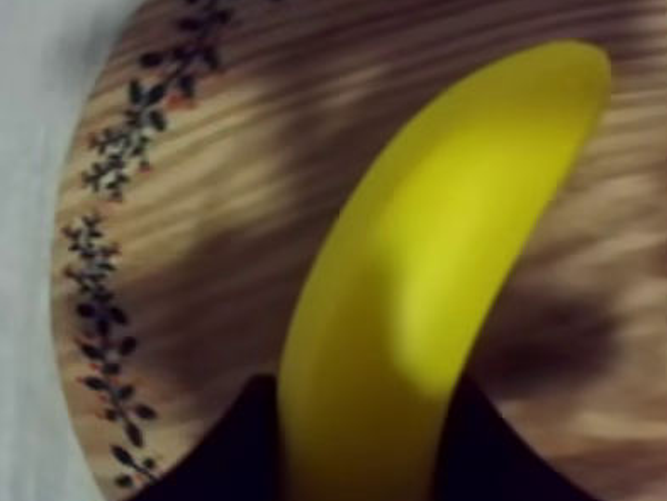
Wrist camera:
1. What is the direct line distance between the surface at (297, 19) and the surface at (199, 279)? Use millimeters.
81 millimeters
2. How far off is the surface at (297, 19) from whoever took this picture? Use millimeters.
179 millimeters
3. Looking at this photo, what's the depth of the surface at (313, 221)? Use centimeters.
18.9 centimeters
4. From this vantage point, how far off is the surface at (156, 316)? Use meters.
0.200 meters
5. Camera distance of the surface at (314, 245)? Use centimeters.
19.0 centimeters
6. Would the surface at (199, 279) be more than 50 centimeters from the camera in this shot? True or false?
false
